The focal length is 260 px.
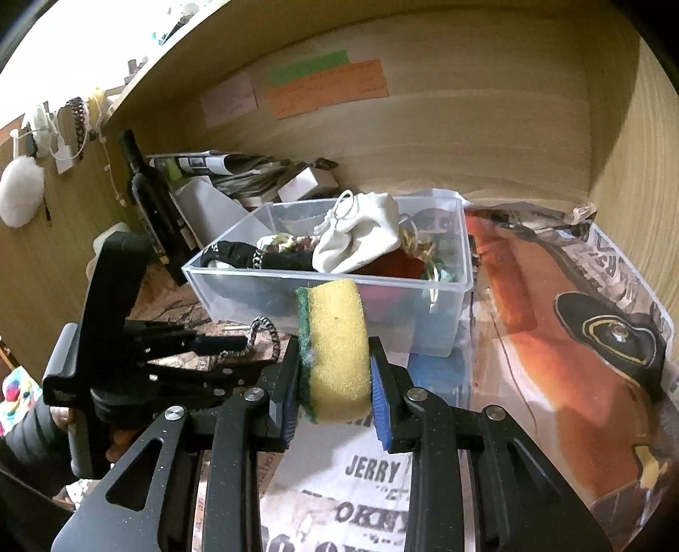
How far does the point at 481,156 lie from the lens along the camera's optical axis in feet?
0.999

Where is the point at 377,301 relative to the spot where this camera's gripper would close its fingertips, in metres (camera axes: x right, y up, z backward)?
(0.028, 0.024, -0.043)

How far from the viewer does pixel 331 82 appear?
0.322 metres

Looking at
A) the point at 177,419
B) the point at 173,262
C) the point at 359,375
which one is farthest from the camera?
the point at 173,262

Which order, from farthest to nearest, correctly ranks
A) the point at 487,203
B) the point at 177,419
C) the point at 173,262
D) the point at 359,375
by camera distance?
the point at 173,262, the point at 487,203, the point at 359,375, the point at 177,419

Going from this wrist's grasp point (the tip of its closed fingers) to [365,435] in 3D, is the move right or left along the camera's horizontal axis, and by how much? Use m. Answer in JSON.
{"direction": "right", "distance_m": 0.019}

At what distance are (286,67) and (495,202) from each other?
40.3 centimetres

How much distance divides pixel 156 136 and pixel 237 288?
18.89 inches

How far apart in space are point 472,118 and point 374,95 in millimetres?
148

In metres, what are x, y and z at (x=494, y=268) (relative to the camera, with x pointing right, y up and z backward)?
(0.177, 0.014, -0.251)

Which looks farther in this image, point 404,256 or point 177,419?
point 404,256

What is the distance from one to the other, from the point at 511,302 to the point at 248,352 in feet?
0.838

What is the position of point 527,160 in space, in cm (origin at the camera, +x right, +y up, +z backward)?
(28.0, 17.5, -27.1)

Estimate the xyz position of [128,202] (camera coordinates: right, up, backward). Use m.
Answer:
(-0.400, 0.155, -0.378)

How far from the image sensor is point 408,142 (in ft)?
1.125

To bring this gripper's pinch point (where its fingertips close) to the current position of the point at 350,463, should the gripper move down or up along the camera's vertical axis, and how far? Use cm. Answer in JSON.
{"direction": "down", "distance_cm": 7.3}

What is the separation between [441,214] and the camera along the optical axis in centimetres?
27.5

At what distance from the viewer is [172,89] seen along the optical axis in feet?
0.992

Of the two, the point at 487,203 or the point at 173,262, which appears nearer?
the point at 487,203

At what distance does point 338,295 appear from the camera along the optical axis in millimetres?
120

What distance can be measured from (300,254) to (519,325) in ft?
0.660

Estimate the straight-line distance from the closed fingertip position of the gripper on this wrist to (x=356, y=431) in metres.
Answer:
0.065

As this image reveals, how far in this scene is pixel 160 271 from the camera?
1.348 feet

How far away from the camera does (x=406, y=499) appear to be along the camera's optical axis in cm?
10.0

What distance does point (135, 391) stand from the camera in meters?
0.103

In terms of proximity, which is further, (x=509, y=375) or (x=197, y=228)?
(x=197, y=228)

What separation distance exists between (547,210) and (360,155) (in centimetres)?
31.5
